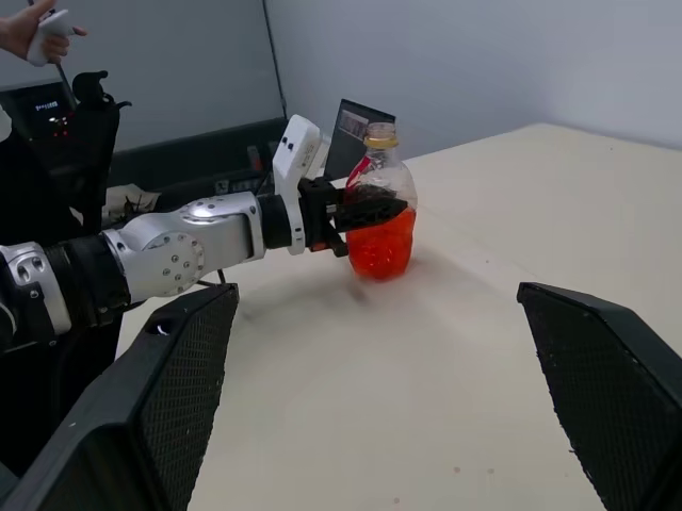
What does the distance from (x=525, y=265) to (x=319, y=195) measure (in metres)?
0.218

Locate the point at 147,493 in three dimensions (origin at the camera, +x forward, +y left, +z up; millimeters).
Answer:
(61, 28, -35)

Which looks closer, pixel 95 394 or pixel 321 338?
pixel 95 394

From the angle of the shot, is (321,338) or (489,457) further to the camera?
(321,338)

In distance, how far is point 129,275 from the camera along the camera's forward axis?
0.970ft

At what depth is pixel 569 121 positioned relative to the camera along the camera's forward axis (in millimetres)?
775

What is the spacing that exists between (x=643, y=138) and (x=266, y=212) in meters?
0.644

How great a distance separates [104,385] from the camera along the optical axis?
6.2cm

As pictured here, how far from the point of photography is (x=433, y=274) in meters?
0.428

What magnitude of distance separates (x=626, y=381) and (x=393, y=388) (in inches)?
10.05

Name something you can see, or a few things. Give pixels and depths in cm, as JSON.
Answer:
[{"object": "drink", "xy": [382, 242], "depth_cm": 40.7}]

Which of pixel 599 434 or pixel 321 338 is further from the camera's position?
pixel 321 338

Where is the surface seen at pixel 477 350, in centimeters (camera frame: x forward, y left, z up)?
(32.9, -10.8, -7.4)

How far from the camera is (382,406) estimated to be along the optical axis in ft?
0.979

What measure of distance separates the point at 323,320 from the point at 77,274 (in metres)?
0.201

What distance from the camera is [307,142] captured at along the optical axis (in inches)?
13.18

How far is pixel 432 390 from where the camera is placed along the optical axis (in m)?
0.303

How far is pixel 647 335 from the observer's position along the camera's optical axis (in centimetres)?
7.0
